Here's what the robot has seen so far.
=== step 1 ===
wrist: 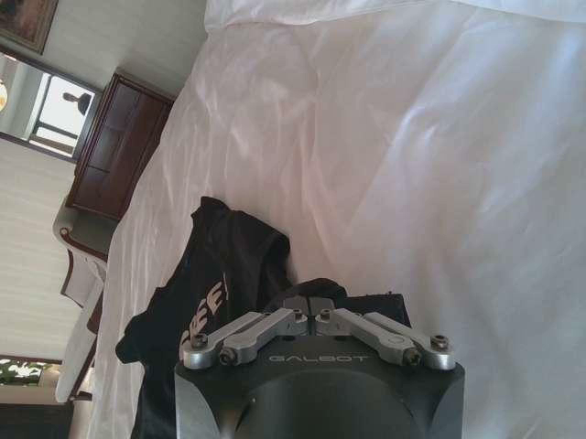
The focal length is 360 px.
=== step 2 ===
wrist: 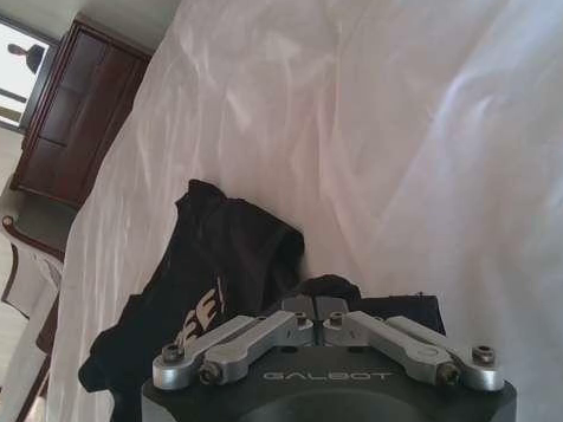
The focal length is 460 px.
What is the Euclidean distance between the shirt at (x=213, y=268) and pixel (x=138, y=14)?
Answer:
3040 millimeters
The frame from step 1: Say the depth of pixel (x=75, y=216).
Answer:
2909 millimeters
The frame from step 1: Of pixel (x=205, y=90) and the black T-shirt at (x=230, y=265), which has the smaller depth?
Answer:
the black T-shirt at (x=230, y=265)
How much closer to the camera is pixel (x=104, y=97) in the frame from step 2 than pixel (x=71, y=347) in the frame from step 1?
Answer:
723 millimeters
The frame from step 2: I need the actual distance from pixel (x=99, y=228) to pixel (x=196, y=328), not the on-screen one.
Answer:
792 millimeters
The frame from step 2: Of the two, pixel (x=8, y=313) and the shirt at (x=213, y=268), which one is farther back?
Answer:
pixel (x=8, y=313)
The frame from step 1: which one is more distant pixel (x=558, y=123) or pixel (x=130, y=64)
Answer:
pixel (x=130, y=64)
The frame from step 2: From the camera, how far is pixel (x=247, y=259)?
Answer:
498 millimeters
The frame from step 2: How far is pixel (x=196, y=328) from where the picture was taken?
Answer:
575 millimeters
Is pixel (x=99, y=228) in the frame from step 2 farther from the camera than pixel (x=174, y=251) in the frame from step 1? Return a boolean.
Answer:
true
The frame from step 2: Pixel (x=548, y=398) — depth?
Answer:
240 millimeters
